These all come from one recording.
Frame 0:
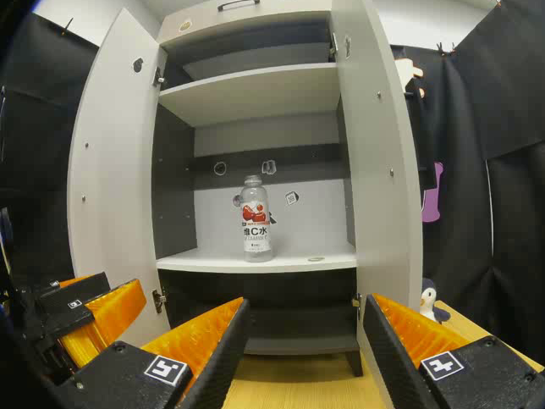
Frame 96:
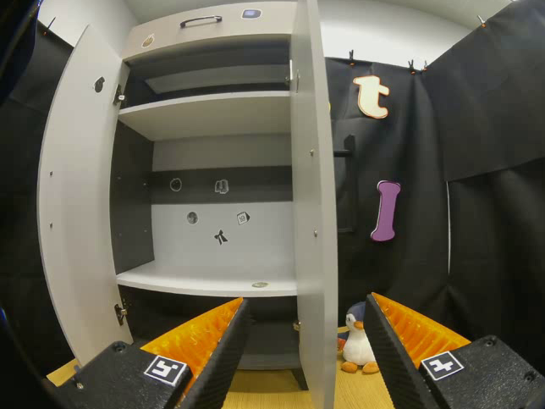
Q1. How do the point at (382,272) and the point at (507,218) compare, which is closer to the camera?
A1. the point at (507,218)

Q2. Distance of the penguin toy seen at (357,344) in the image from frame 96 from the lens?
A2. 52.0 centimeters

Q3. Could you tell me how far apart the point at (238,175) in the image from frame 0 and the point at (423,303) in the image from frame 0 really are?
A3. 69.4 centimeters

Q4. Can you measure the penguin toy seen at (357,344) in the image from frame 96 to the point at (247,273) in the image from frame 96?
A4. 36.4 centimeters

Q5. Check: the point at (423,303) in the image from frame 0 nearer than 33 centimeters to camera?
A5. nope

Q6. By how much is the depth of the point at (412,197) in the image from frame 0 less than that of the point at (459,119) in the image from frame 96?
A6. 58.1 centimeters

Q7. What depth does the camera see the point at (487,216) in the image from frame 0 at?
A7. 80.3 centimeters

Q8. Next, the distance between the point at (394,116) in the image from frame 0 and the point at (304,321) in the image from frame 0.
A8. 56.5 centimeters

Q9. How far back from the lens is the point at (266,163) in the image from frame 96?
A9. 81.6 centimeters

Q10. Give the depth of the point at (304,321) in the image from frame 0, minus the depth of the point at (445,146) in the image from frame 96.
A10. -33.2 centimeters

